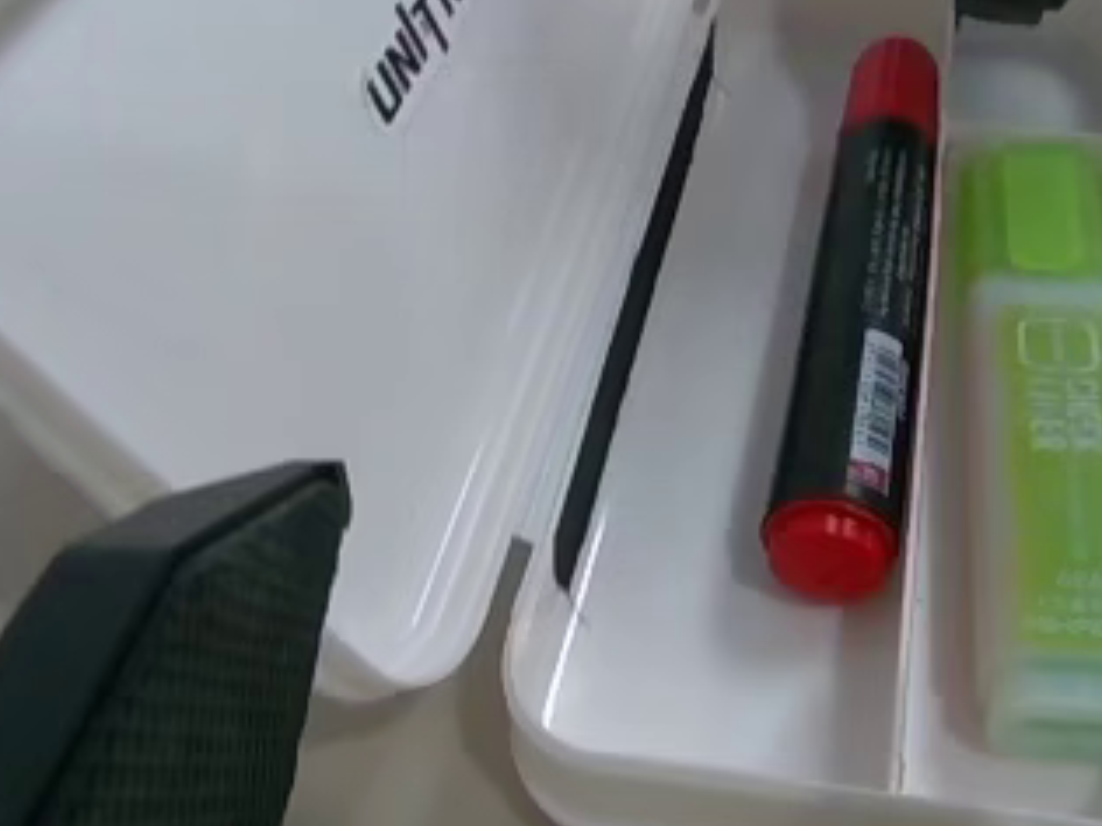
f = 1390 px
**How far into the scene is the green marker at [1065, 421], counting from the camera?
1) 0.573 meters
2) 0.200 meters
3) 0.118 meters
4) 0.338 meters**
2

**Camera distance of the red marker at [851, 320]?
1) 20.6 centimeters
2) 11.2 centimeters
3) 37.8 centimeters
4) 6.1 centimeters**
1

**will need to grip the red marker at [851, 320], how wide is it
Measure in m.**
0.018 meters

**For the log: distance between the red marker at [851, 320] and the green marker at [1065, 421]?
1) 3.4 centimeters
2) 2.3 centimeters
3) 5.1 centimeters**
1

